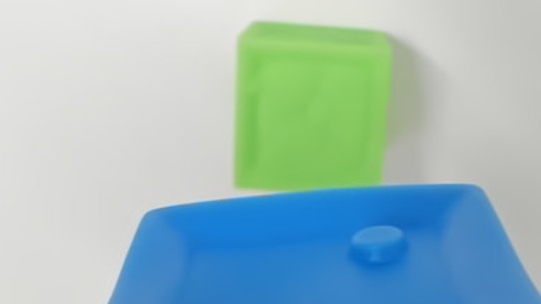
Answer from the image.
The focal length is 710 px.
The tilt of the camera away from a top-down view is 16°.
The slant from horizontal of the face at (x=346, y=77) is 1°.
